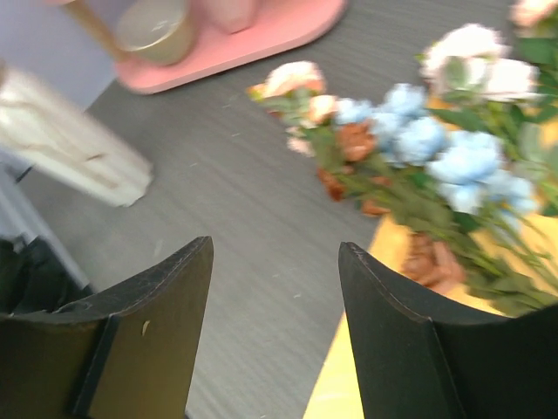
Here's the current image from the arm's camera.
### The vase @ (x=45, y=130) would linger in the frame longest under a pan in which direction, left or right?
Options: left | right
left

### Counting everything to the gripper's right as seen by the camera, is the vase one of the things counted?
Options: yes | no
no

### The bowl @ (x=169, y=34) would vanish from the frame earliest under a pan in which direction, right or left?
Options: left | right
right

